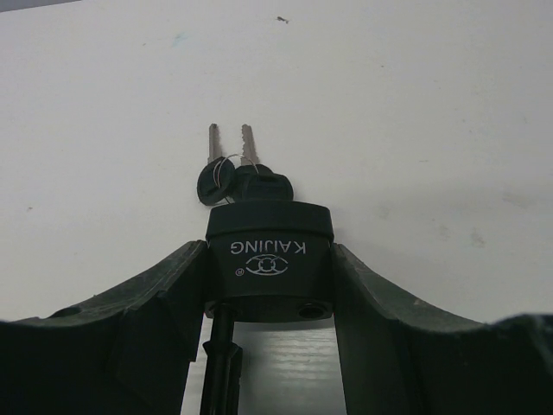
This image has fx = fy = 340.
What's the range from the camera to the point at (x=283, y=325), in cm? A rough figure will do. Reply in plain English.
Along the camera's viewing axis, the point at (x=283, y=325) is 16 cm out.
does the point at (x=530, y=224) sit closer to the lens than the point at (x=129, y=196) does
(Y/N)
Y
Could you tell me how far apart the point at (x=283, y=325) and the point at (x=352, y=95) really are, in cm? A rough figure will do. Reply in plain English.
Going straight from the point at (x=283, y=325) to the point at (x=352, y=95) covers 15 cm.
